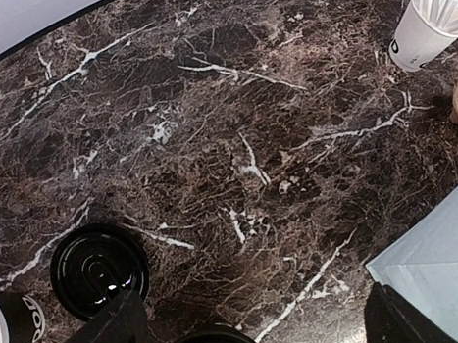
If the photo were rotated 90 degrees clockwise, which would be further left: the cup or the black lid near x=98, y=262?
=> The black lid.
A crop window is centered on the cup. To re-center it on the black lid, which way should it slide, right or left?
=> Left.
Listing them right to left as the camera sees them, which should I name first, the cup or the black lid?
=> The cup.
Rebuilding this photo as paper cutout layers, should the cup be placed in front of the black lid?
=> No.
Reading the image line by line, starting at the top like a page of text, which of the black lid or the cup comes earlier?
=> The cup.
